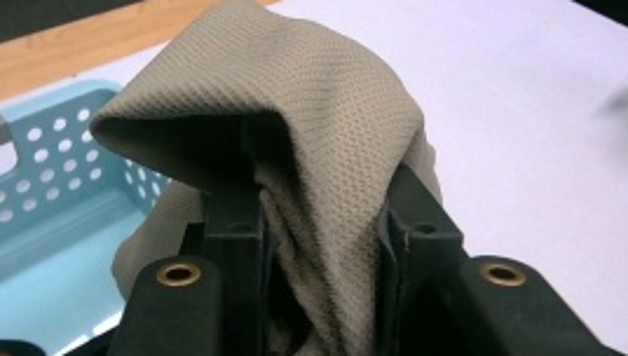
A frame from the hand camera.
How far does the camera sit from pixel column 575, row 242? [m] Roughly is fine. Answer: 0.40
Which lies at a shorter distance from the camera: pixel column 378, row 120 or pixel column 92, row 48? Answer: pixel column 378, row 120
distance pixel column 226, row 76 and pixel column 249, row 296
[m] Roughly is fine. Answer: 0.04
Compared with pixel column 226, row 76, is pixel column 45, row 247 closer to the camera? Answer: no
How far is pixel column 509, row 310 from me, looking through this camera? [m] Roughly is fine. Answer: 0.07
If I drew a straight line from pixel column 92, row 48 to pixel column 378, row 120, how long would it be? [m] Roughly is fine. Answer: 0.45
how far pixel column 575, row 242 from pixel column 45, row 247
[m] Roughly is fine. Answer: 0.38
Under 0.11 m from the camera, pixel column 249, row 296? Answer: yes
